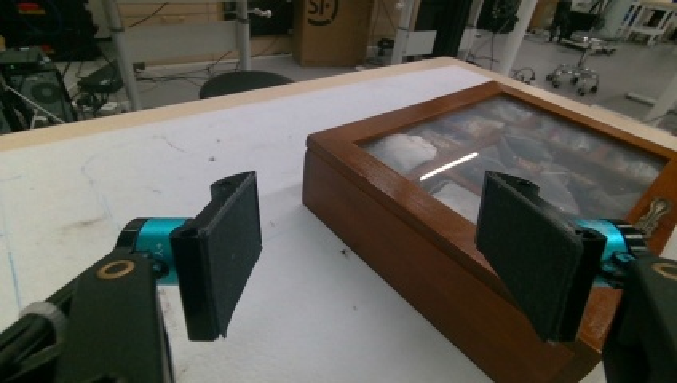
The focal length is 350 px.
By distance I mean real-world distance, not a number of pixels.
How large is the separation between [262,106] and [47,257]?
0.868ft

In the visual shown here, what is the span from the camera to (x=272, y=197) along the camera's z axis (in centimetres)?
28.0

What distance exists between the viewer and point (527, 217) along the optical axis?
3.35 inches

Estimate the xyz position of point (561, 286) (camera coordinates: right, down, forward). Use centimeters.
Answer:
(4.7, 2.0, 7.3)

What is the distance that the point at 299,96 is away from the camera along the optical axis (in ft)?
1.474

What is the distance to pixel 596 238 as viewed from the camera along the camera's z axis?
0.230ft

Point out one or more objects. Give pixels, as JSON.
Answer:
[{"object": "glass lid", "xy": [511, 157]}]

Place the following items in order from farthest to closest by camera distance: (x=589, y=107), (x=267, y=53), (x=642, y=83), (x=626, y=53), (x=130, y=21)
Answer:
(x=626, y=53), (x=642, y=83), (x=267, y=53), (x=130, y=21), (x=589, y=107)

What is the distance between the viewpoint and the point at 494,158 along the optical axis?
0.267m

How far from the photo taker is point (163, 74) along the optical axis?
7.143 feet

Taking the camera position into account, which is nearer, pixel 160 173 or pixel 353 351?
pixel 353 351

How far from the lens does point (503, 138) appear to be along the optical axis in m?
0.298

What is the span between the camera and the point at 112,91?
73.99 inches

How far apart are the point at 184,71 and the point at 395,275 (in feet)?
7.983

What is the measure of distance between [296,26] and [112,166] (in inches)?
99.80

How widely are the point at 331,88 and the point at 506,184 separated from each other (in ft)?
1.365

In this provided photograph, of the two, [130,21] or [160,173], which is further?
[130,21]

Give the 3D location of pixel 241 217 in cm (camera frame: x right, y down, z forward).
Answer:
(-2.6, 0.7, 9.3)
